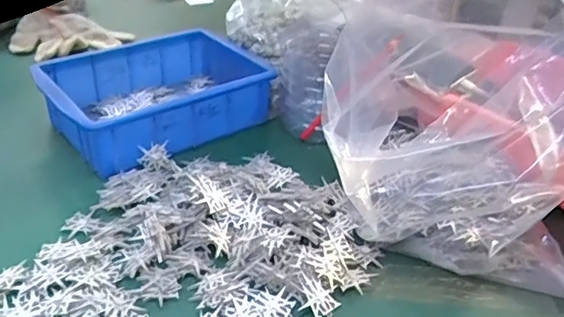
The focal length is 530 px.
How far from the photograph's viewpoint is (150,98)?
26.26 inches

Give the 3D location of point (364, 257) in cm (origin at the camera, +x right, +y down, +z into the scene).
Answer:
(7.4, 8.8, 46.7)

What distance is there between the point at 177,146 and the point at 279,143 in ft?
0.42

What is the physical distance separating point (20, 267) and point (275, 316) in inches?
8.55

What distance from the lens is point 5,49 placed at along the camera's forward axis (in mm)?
790

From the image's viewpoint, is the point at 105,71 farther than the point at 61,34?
No

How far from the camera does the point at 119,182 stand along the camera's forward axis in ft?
1.71

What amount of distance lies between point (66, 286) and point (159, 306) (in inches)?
3.02

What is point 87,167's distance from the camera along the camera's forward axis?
56.1 centimetres

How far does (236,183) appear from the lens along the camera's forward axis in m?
0.52

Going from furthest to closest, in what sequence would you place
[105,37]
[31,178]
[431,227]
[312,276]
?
[105,37], [31,178], [431,227], [312,276]

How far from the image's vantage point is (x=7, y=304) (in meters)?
0.40

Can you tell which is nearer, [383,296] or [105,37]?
[383,296]

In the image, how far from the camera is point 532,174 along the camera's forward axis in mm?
413

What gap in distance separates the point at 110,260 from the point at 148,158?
138 mm

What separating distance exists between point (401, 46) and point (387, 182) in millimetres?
153

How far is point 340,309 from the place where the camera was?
42.2 cm

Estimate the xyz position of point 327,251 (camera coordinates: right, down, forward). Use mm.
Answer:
(39, 80, 452)

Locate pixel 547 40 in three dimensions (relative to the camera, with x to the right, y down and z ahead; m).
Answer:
(0.219, -0.097, 0.433)

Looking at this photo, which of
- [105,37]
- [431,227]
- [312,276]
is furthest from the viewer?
[105,37]

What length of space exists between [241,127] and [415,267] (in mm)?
278

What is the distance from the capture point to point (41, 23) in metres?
0.85

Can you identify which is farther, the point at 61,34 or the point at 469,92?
the point at 61,34
